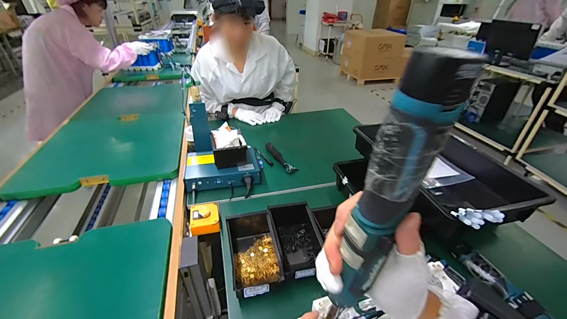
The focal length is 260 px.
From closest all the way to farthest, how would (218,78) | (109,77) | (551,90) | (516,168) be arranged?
(218,78) → (109,77) → (551,90) → (516,168)

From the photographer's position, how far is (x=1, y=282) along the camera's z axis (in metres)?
0.511

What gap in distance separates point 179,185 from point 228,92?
56.8cm

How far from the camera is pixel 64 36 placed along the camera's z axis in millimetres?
1419

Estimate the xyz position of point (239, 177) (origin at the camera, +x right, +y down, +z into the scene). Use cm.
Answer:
(-13.9, 5.5, 80.3)

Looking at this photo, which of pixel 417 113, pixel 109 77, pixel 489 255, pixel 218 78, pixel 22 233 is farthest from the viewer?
pixel 109 77

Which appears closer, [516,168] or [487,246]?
[487,246]

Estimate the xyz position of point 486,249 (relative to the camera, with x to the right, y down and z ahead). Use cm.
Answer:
(48.4, 21.5, 62.4)

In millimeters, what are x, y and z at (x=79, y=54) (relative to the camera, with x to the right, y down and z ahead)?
(-1146, -589, 1437)

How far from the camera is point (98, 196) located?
1.274 m

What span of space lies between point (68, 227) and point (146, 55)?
1164mm

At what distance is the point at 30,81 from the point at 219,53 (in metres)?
1.127

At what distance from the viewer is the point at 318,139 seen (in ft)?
3.932

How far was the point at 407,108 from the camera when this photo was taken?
0.152 metres

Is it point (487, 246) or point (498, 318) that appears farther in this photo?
point (487, 246)

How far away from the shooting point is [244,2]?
869 millimetres

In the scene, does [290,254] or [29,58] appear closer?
[290,254]

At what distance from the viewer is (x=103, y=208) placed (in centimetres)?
117.5

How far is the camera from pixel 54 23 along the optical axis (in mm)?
1381

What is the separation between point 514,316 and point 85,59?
1959mm

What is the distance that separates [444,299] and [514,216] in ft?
1.638

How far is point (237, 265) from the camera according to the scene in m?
0.586

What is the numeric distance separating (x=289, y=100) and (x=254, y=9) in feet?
1.739
